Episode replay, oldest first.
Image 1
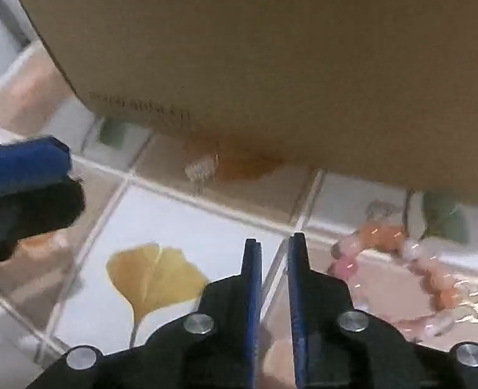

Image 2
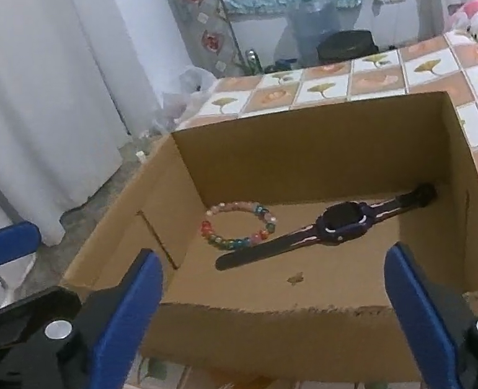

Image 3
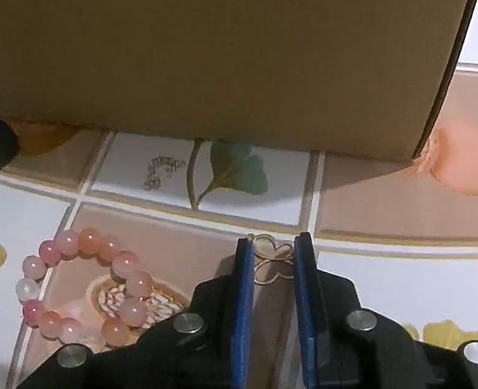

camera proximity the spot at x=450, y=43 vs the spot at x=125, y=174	spot at x=450, y=43
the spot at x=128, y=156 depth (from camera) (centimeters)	16.2
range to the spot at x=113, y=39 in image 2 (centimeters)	169.4
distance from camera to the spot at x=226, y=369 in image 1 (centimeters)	7.2
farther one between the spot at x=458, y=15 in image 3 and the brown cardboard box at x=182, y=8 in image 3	brown cardboard box at x=182, y=8 in image 3
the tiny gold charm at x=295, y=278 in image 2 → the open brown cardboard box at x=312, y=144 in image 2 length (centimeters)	13.3
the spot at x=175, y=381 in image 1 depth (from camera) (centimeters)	6.5
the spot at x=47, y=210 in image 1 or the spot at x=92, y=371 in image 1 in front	spot at x=92, y=371 in image 1
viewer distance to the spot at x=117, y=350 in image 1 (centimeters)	15.8
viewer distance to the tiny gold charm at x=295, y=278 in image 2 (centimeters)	34.5
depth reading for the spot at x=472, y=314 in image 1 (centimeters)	13.2
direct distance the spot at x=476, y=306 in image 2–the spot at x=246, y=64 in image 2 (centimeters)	207.8
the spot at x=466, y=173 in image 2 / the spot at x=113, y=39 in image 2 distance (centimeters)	180.7
